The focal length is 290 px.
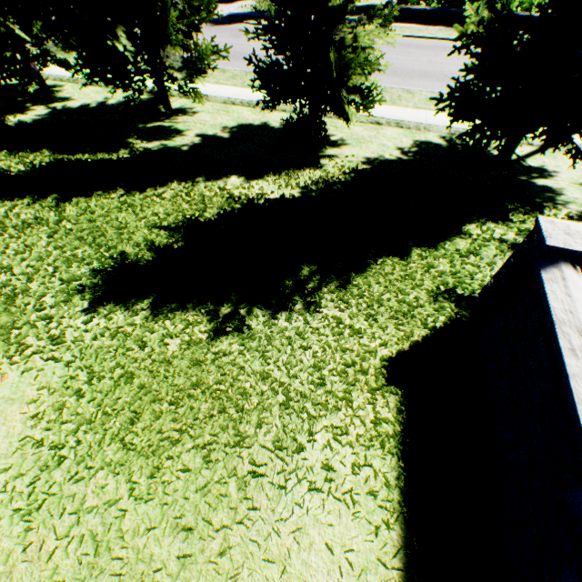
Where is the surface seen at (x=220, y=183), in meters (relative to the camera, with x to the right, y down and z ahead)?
(-1.75, -2.68, 7.23)

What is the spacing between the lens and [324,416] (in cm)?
314

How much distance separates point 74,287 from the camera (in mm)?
4277

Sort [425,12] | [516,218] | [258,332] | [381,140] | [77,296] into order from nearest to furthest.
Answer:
[258,332]
[77,296]
[516,218]
[381,140]
[425,12]

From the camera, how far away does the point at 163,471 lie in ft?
8.91

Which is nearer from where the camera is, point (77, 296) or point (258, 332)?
point (258, 332)

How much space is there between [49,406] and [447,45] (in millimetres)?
22585

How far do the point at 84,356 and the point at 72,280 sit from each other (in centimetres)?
147

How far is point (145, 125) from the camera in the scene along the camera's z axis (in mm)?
9844

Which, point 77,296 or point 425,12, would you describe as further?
point 425,12

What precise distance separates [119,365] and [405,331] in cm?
362

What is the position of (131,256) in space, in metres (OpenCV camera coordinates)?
(-2.69, -0.57, 4.90)

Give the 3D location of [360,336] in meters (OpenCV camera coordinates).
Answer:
(0.92, 0.61, 3.86)

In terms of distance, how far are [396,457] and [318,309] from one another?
2042 mm

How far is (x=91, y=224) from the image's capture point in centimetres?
550

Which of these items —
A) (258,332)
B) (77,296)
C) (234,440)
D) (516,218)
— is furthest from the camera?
(516,218)

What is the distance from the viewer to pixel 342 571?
7.40 feet

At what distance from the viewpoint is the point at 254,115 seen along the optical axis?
1033 centimetres

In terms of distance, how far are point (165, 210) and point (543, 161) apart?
34.0 ft

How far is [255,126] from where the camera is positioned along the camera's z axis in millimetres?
9789

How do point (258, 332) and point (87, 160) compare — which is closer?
point (258, 332)

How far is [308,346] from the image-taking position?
3795mm

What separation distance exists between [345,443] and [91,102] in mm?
14438
